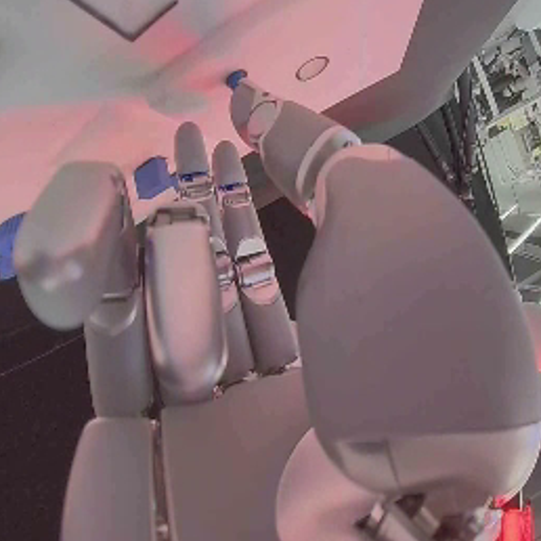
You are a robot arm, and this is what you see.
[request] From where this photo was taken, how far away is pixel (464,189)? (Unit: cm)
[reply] approx. 58 cm
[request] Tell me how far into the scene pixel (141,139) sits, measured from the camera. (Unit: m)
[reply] approx. 0.15 m
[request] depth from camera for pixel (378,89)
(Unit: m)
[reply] approx. 0.25 m
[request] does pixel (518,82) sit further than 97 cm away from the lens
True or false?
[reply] true
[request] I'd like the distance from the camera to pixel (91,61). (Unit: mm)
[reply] approx. 85 mm
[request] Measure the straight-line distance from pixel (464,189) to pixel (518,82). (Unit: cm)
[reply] approx. 316 cm
